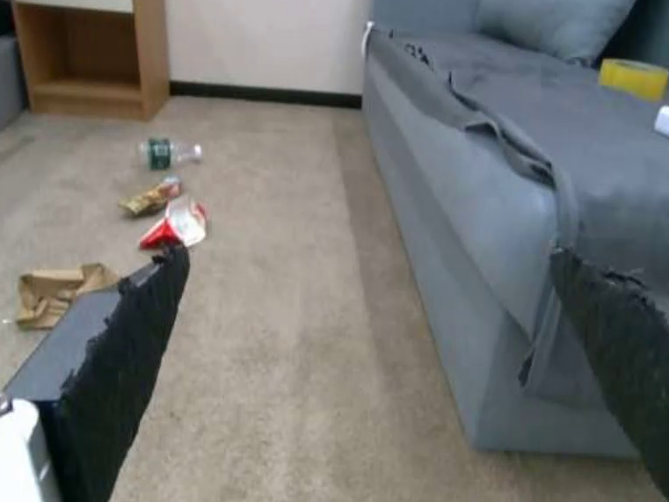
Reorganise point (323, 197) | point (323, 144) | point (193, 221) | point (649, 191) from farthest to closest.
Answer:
point (323, 144) > point (323, 197) > point (193, 221) > point (649, 191)

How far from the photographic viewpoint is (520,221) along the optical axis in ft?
1.531

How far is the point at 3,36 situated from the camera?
1.406m

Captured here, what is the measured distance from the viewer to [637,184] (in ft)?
1.473

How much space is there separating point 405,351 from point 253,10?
4.605 ft

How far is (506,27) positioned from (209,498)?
1323 mm

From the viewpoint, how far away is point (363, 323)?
796 mm

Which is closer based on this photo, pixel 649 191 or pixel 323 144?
pixel 649 191

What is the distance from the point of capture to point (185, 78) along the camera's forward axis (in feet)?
5.974

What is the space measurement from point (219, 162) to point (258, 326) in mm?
675

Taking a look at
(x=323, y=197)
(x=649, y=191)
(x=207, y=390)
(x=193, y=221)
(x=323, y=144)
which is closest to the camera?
(x=649, y=191)

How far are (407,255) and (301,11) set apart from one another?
1136mm

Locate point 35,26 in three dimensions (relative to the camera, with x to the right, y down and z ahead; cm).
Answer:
(-103.8, -58.4, 147.7)

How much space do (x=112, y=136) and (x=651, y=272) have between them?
146.1cm

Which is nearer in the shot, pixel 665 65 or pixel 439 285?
pixel 439 285

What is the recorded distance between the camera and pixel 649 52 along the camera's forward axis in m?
1.115

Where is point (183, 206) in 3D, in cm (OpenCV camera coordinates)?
(-37.9, -8.4, 107.1)

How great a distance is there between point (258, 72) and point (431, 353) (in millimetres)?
1389

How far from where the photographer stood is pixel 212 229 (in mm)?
1009

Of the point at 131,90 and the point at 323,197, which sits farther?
the point at 131,90

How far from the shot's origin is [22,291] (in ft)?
2.331

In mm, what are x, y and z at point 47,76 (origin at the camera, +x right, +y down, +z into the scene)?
(-1043, -477, 1546)

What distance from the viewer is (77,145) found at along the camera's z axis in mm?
1322
